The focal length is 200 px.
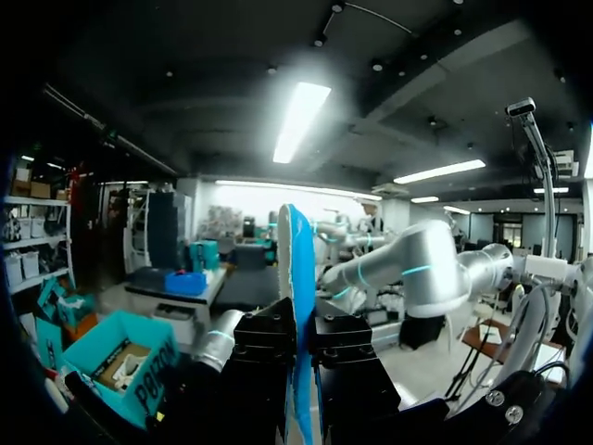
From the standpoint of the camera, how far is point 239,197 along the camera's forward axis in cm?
628.3

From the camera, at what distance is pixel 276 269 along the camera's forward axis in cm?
224.7

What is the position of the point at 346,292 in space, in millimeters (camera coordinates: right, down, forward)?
(111, 170, 506)

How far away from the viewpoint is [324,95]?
1.48 m

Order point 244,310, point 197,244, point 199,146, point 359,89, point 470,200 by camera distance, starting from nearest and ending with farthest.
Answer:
point 244,310, point 197,244, point 359,89, point 199,146, point 470,200

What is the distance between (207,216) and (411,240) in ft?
22.61

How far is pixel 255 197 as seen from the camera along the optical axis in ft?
20.82

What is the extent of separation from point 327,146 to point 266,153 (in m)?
2.05

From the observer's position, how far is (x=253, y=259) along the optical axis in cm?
218.3

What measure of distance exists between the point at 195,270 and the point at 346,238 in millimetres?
1517

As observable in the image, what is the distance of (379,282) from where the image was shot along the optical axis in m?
0.42

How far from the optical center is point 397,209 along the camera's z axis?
6.77 meters

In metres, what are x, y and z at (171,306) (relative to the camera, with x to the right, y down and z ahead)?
(-1.298, 0.745, 1.473)

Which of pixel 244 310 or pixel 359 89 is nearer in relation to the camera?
pixel 244 310

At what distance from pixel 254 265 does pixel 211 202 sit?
498.8cm

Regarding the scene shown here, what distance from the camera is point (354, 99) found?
2529 millimetres

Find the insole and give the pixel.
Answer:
(296, 278)

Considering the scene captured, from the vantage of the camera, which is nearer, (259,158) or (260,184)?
(259,158)
